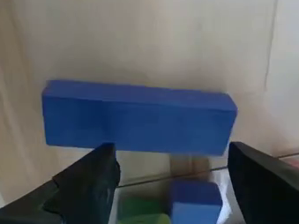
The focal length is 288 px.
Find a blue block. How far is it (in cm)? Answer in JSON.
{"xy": [193, 210], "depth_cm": 13.5}
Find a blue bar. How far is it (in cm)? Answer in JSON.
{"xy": [137, 118], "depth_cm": 11.2}
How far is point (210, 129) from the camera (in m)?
0.12
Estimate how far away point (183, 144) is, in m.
0.12
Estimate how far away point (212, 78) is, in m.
0.12
